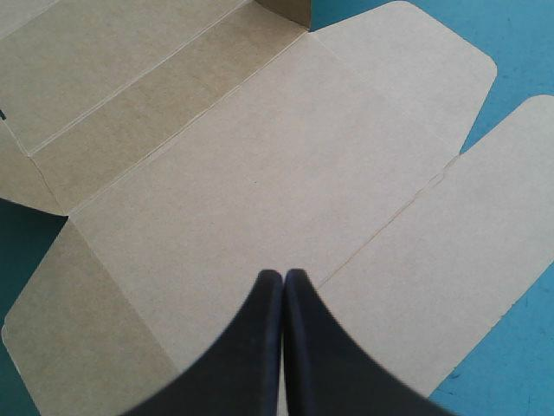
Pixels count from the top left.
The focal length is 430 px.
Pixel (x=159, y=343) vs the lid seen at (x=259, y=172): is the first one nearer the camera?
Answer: Yes
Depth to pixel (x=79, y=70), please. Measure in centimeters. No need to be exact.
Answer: ~44 cm
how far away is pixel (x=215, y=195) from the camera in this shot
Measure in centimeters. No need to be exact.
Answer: ~36 cm
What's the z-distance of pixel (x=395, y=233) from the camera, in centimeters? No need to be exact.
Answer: ~33 cm
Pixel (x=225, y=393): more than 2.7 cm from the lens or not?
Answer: Yes
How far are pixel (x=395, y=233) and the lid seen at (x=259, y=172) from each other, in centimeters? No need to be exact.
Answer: ~12 cm
